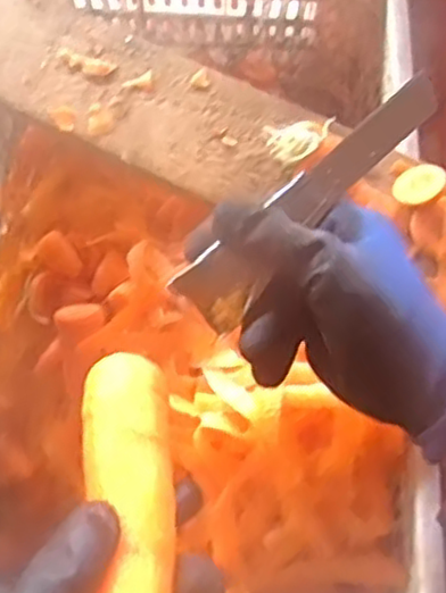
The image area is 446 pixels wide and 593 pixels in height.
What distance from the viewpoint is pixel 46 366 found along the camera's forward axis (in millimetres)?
631

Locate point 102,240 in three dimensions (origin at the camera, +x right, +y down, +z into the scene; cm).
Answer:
(-10.3, -4.9, 66.1)

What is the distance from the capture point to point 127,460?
32.9cm

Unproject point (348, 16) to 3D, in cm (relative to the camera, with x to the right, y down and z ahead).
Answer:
(11.5, -25.5, 68.2)

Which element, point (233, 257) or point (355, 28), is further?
point (355, 28)

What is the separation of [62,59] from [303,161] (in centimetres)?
20.1

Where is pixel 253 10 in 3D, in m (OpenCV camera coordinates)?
(0.029, -0.266, 0.695)

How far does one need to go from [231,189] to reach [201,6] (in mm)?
271

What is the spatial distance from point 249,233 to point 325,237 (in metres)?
0.036

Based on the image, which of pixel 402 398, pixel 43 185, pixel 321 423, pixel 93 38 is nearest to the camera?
pixel 402 398

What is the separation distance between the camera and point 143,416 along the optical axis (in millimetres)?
345

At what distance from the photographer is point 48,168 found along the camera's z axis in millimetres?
685

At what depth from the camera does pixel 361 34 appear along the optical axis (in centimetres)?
70.2

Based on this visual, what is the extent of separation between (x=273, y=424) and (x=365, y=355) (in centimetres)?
16.0

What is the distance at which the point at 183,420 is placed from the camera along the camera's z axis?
55.2cm

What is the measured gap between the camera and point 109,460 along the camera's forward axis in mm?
328

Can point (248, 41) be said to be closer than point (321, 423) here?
No

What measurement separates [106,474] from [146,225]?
1.178 feet

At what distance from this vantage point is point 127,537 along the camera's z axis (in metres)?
0.307

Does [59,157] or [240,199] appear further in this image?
[59,157]

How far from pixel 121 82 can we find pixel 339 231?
0.263m

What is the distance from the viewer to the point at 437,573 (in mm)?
497

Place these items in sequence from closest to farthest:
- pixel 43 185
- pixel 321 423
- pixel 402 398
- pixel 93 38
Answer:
pixel 402 398 → pixel 321 423 → pixel 93 38 → pixel 43 185
